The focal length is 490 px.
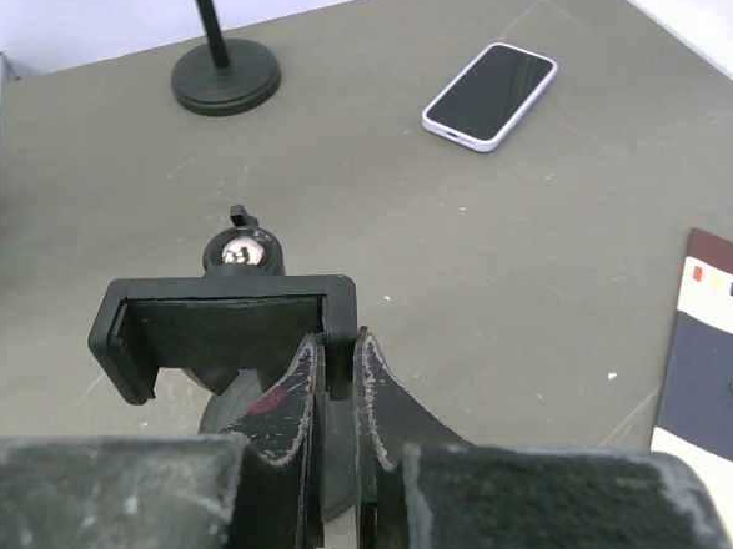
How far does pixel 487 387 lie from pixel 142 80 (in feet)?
1.530

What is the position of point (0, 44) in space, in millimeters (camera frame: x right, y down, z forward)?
(-414, -261, 542)

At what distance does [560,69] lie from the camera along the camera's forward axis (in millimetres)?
510

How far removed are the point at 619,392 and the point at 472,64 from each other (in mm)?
347

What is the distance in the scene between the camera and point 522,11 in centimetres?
57.1

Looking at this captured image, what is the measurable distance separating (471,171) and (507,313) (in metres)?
0.142

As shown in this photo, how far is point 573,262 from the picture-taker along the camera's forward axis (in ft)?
1.232

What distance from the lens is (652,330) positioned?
343 mm

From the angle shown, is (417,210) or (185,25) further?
(185,25)

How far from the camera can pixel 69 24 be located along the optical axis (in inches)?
21.58

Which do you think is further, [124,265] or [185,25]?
[185,25]

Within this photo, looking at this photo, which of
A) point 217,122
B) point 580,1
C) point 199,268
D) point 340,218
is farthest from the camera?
point 580,1

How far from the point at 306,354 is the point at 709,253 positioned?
0.377 meters

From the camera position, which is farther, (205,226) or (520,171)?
(520,171)

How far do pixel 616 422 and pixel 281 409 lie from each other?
11.33 inches

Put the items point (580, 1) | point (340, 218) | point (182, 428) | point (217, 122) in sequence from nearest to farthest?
point (182, 428)
point (340, 218)
point (217, 122)
point (580, 1)

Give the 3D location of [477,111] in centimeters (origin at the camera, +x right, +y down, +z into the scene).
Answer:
(10.3, -15.2, 45.9)

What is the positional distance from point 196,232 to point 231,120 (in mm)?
139

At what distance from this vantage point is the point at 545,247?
384 millimetres

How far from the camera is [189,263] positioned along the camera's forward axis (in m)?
0.383

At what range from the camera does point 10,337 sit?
13.76 inches

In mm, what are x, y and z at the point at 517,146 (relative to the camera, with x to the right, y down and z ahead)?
(137, -116, 447)

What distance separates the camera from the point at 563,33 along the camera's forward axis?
0.545m
